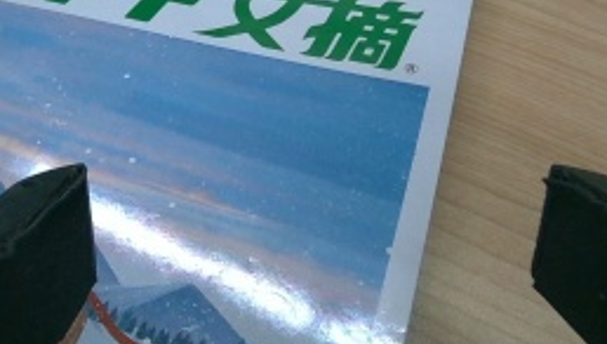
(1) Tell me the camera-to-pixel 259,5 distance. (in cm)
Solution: About 17.1 cm.
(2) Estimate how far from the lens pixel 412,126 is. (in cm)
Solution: About 14.4 cm.
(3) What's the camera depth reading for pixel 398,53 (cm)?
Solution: About 15.8 cm.
